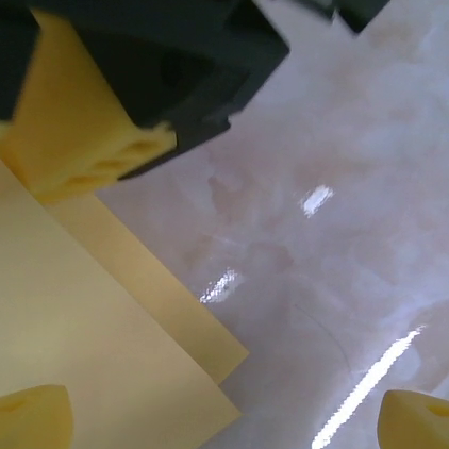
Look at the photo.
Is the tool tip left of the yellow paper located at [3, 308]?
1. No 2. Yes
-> 1. No
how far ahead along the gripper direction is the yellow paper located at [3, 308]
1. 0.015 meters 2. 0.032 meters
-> 2. 0.032 meters
